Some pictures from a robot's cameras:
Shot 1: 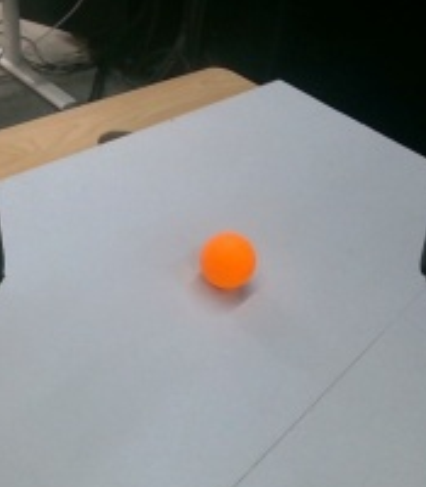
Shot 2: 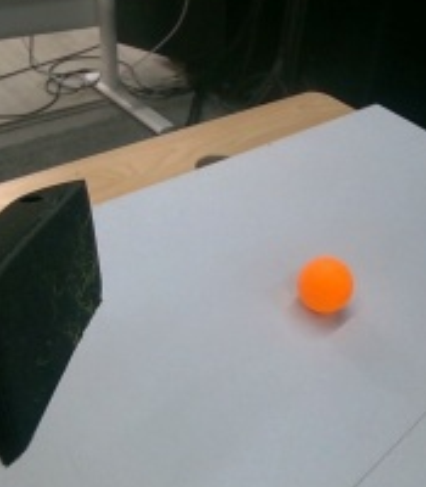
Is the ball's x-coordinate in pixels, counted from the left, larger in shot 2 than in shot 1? yes
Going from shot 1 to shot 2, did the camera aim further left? yes
